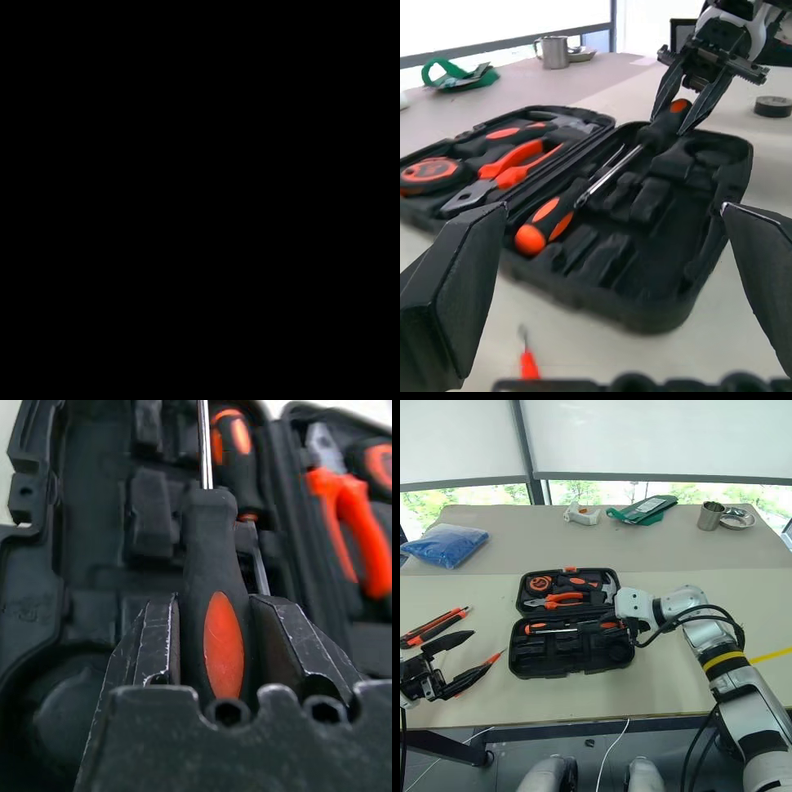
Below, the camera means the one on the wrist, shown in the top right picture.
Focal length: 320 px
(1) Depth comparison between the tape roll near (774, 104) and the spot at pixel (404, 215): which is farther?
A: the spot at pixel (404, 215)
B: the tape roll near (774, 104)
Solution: B
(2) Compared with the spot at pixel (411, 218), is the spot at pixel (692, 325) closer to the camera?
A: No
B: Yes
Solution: B
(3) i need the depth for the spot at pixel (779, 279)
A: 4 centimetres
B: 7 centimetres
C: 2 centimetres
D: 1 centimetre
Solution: B
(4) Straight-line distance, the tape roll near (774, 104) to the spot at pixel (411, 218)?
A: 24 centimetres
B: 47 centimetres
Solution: B
